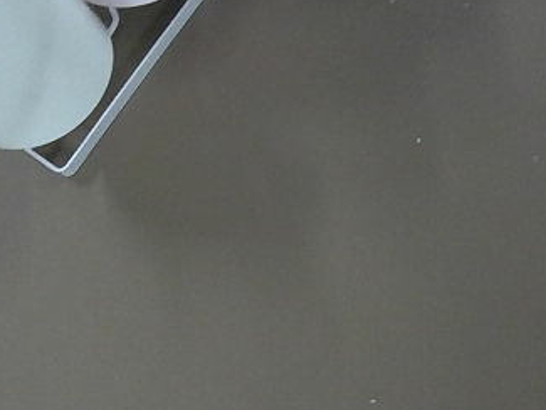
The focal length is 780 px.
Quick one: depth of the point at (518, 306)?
Its depth is about 39.8cm.
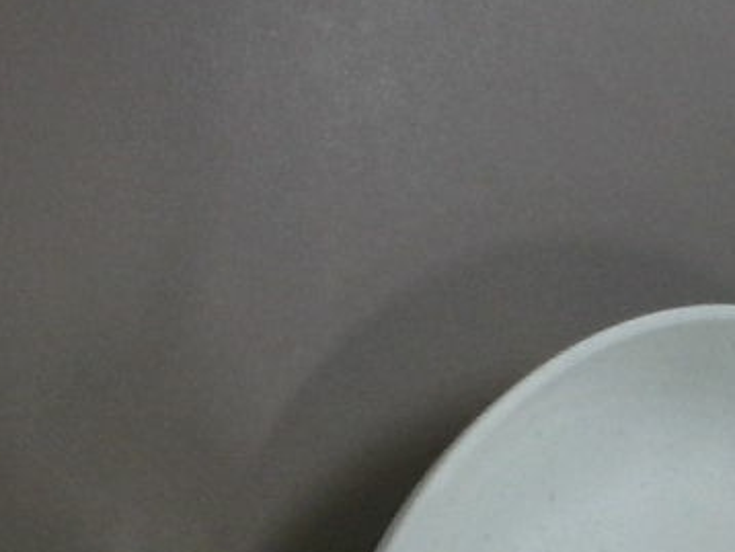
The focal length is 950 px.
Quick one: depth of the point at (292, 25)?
Its depth is about 18.9cm.
